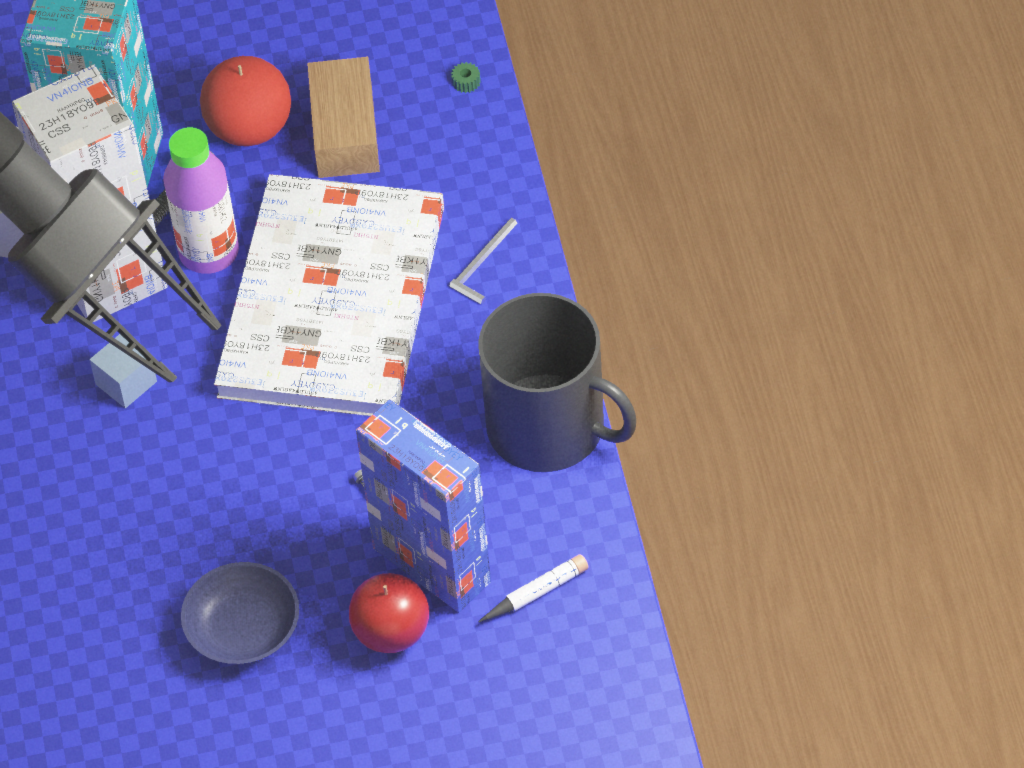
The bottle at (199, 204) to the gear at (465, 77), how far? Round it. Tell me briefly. Straight line: 1 foot.
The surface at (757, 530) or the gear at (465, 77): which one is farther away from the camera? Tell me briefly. The surface at (757, 530) is the farther one.
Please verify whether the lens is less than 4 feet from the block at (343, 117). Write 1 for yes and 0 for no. 0
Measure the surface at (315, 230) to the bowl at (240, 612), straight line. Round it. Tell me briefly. ~1 foot
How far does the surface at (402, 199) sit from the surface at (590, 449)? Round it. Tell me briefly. Close to 1 foot.
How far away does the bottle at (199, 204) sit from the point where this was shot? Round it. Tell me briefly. Roughly 10 feet.
